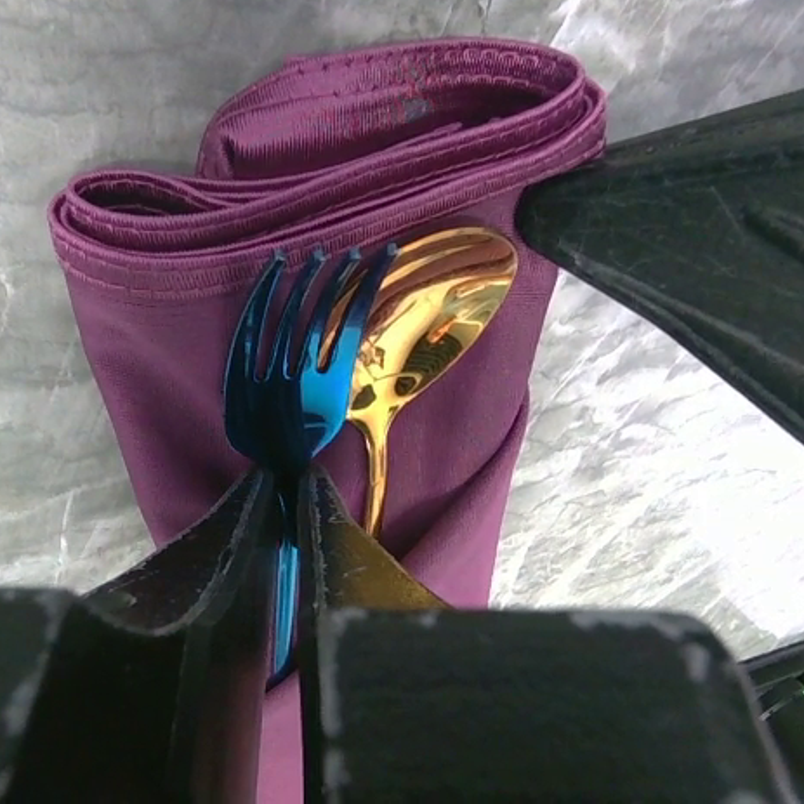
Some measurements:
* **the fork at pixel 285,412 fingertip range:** 1.1 in
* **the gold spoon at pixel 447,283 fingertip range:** 2.2 in
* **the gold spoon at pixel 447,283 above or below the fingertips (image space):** above
